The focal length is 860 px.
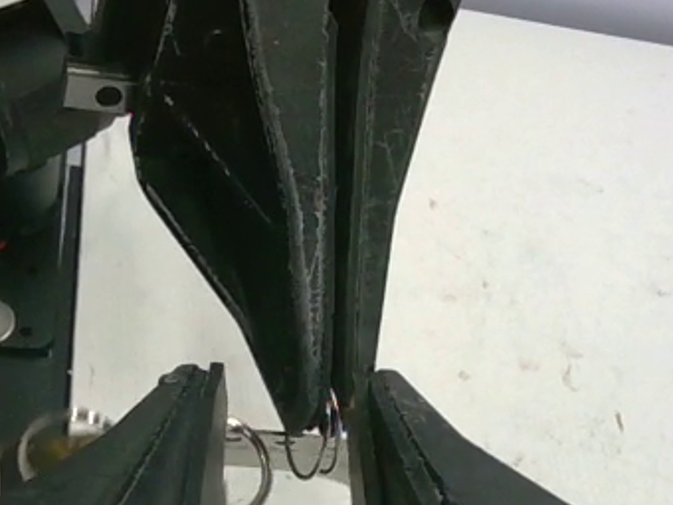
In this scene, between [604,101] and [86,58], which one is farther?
[604,101]

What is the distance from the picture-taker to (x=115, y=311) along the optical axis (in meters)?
0.493

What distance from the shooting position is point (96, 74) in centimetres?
19.3

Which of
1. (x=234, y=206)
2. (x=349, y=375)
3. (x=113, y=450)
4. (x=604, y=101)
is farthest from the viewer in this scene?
(x=604, y=101)

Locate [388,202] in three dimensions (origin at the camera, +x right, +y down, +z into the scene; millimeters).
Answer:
(10, -9, 163)

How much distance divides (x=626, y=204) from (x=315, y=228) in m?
0.579

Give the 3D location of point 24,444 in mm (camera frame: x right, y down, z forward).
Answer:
(-160, 98, 431)

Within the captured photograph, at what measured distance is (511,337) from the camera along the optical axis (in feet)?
1.884

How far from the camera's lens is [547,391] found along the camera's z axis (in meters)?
0.558

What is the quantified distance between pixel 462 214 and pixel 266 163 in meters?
0.465

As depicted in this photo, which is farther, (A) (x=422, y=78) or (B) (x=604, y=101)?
(B) (x=604, y=101)

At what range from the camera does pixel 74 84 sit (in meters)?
0.193

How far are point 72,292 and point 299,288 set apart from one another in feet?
1.210

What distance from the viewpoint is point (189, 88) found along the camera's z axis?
0.183m

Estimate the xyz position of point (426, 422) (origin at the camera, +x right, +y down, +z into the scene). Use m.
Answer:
(0.012, 0.023, 0.114)

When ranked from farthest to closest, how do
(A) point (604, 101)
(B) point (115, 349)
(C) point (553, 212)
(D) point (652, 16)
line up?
(D) point (652, 16) > (A) point (604, 101) > (C) point (553, 212) > (B) point (115, 349)

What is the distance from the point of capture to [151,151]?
0.192 m

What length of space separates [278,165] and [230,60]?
0.036m

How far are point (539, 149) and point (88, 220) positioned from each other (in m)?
0.360

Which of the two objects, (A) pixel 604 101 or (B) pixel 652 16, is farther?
(B) pixel 652 16

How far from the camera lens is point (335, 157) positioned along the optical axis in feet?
0.524

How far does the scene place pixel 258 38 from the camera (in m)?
0.151

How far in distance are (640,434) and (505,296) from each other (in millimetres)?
124
